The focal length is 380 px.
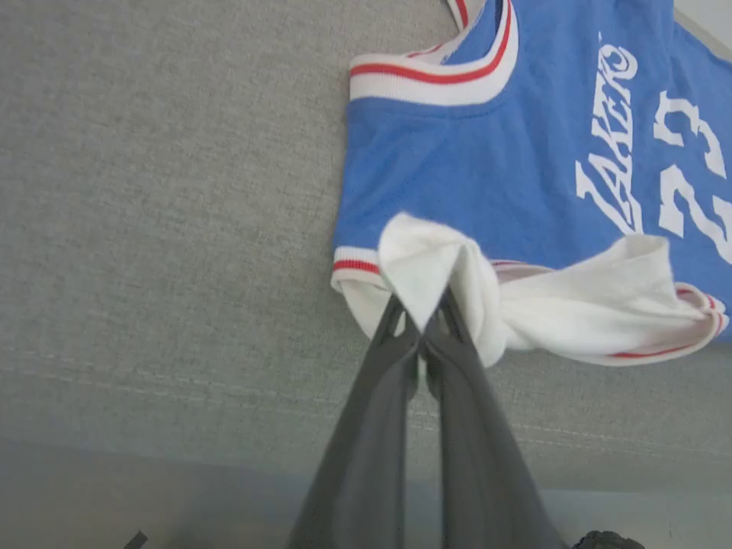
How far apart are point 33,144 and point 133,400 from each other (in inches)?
3.94

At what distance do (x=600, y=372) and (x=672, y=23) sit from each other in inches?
13.12

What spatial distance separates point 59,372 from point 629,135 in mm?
318

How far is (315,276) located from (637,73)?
0.916ft

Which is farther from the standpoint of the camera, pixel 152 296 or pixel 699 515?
pixel 699 515

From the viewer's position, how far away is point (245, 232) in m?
0.16

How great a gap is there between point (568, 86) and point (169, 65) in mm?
217

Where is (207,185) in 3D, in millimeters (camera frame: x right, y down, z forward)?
(-63, -36, 154)

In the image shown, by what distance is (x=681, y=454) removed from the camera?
204 mm

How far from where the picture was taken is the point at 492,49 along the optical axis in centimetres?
18.7

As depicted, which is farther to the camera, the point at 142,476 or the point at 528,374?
the point at 528,374

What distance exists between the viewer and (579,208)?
194 millimetres

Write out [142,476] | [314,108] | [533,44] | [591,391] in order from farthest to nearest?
[533,44]
[591,391]
[314,108]
[142,476]

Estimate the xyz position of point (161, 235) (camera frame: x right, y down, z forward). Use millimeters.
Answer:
(-77, -15, 149)

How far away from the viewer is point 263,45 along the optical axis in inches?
6.61

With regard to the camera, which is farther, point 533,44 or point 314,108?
point 533,44

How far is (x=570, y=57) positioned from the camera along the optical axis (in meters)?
0.22

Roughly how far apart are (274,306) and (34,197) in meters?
0.09

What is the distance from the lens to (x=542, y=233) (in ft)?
0.61

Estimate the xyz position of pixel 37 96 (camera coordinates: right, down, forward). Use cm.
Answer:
(-12.3, -6.7, 14.4)

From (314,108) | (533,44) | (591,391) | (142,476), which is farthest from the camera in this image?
(533,44)

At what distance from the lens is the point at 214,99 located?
159mm

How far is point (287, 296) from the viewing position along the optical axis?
158 mm
